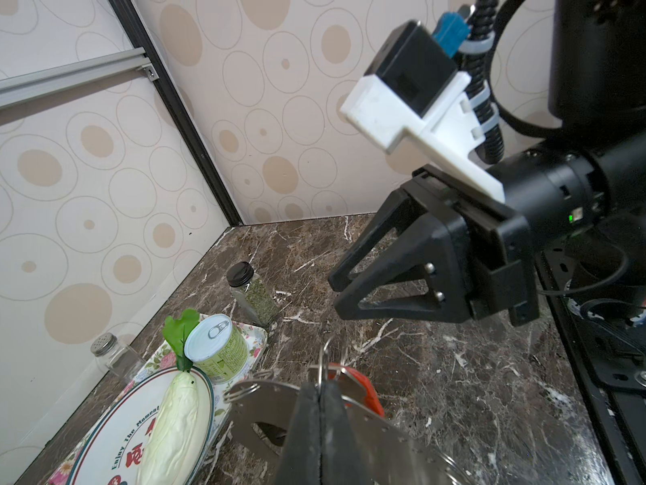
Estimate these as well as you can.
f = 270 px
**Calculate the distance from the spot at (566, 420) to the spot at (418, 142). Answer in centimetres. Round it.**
31

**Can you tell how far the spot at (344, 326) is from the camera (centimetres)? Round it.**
42

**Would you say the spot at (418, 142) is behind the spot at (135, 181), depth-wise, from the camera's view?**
No.

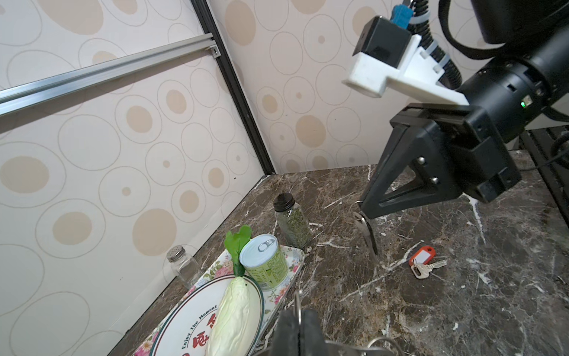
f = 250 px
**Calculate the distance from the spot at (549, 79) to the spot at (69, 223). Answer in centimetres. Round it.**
68

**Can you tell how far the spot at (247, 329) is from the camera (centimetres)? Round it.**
37

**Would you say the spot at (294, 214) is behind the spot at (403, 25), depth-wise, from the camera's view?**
Yes.

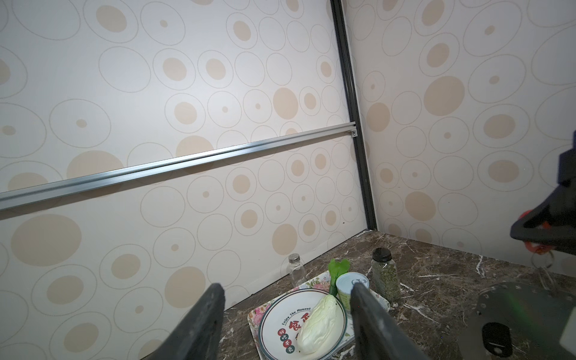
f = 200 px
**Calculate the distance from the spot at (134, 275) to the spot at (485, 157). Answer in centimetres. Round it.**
99

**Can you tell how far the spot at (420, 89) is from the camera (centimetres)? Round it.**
65

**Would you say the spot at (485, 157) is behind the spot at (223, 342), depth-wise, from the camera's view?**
Yes.

